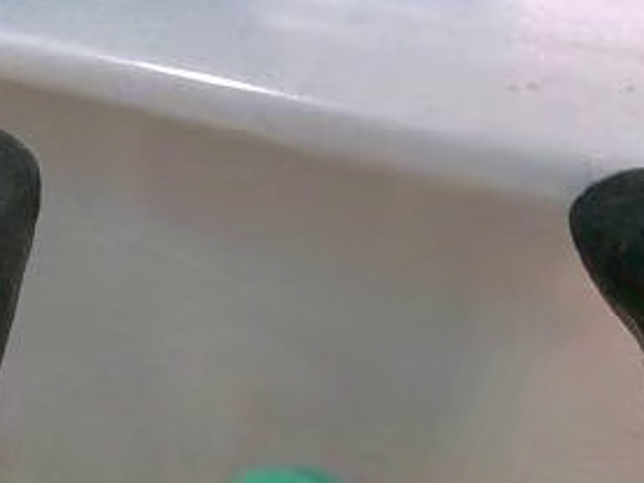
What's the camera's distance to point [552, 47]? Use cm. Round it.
17
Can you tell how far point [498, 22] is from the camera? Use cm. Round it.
18
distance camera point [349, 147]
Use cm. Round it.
13
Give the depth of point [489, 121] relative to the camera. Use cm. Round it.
12
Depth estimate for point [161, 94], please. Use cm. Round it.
15
